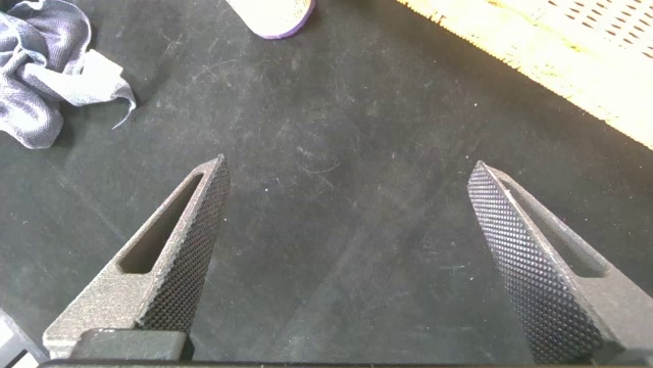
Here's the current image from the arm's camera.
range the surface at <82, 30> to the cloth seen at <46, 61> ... 4.8 cm
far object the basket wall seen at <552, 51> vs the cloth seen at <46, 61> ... the cloth
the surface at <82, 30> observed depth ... 31.9 cm
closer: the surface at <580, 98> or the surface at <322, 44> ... the surface at <580, 98>
